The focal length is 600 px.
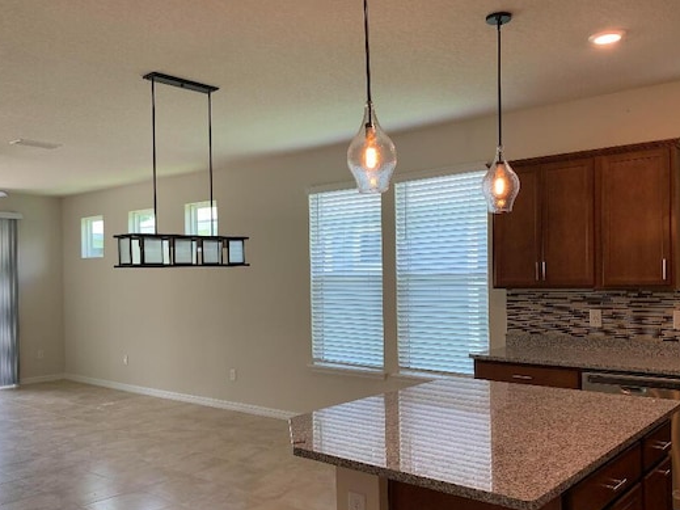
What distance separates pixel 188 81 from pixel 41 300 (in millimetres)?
6387

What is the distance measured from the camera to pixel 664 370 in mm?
3436

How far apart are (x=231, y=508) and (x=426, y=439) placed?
89.8 inches

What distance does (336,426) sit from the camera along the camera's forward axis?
7.43 ft

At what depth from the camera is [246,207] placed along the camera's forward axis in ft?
21.5

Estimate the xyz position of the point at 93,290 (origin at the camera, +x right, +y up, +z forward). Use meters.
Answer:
(-3.53, -0.51, 8.49)

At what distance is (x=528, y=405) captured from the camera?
2.57 meters

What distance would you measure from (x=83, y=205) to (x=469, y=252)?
610 cm

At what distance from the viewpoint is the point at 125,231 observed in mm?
7909

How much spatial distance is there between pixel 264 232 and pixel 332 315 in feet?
4.04

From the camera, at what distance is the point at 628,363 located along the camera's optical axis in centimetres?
360

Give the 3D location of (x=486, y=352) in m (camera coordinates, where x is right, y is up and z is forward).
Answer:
(1.08, -0.72, 4.47)

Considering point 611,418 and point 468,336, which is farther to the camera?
point 468,336

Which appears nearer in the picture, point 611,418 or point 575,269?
point 611,418

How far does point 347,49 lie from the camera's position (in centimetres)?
328

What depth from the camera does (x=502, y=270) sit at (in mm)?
4347

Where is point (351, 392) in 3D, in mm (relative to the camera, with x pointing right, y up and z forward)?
(108, -1287, 5601)

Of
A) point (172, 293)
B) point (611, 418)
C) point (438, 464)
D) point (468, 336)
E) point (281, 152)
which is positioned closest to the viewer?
point (438, 464)

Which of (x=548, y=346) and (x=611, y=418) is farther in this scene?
(x=548, y=346)

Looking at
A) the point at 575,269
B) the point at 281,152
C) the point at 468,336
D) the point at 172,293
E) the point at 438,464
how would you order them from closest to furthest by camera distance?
the point at 438,464, the point at 575,269, the point at 468,336, the point at 281,152, the point at 172,293

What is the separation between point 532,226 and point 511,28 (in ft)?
5.08

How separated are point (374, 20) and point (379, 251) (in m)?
2.79

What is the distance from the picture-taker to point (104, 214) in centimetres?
828
